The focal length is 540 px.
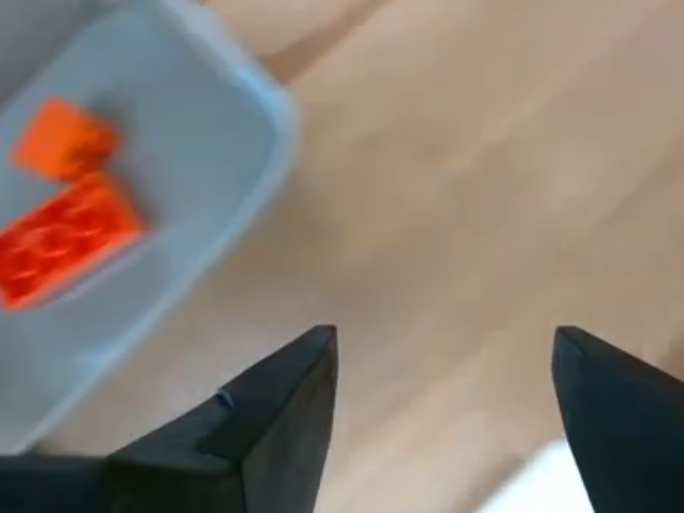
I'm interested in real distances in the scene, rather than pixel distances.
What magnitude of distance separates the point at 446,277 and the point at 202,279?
12.0 centimetres

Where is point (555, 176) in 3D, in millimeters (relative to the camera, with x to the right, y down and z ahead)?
(108, -41, 265)

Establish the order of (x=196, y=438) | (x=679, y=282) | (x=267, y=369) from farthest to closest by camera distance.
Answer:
1. (x=679, y=282)
2. (x=267, y=369)
3. (x=196, y=438)

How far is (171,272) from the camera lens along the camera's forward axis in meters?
0.272

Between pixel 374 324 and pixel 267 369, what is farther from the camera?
pixel 374 324

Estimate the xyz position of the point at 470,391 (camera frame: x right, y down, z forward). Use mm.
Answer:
(65, 68, 267)

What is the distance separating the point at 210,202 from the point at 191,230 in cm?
1.6

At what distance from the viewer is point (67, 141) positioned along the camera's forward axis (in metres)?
0.243

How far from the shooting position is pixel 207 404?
0.074 meters

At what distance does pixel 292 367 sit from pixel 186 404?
20.8cm

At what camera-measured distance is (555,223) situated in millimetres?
265

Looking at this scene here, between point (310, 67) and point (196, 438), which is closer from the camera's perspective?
point (196, 438)

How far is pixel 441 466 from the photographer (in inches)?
10.55

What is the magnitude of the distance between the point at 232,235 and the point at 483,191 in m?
0.126

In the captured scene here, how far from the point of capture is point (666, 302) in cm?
26.2

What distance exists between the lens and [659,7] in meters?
0.263

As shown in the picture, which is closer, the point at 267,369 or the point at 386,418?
the point at 267,369

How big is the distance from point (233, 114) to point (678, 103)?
0.741 ft

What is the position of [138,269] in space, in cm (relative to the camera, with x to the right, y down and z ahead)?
(-9.7, 0.6, 27.3)

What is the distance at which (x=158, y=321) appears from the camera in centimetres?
27.3

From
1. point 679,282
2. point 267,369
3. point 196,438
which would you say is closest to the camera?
point 196,438

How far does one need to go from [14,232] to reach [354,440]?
180 mm

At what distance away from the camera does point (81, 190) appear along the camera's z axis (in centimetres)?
25.0
